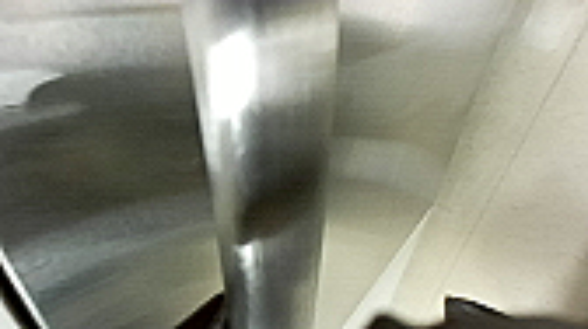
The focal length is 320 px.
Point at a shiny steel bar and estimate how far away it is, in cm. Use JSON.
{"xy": [260, 40], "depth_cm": 7.4}
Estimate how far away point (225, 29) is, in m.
0.07
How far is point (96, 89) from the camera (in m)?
0.10
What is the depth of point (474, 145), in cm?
70.9
